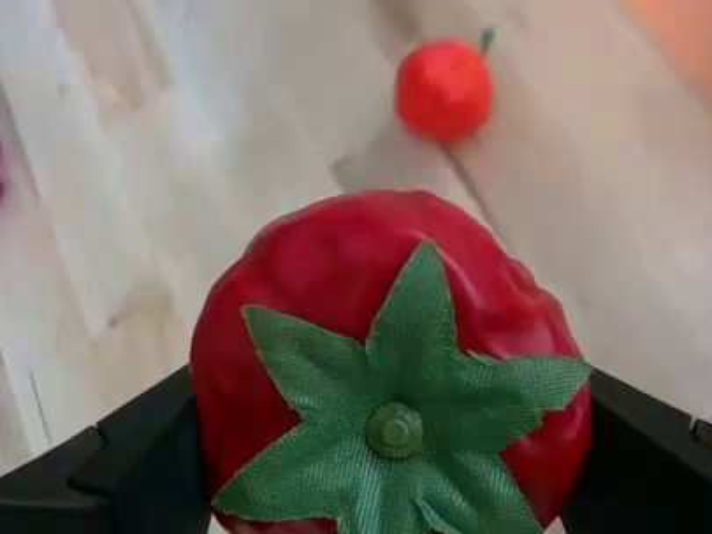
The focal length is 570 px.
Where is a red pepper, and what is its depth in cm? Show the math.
Location: (389, 385)
Opposite edges: (196, 396), (589, 396)
Span in the image = 589 - 196 = 393 px
Real span ~ 5.4 cm
Depth = focal length * real span / span in the image = 570 * 5.4 / 393 = 7.8 cm
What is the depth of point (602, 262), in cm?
20.8
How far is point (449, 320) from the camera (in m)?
0.07
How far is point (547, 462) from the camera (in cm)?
7.4
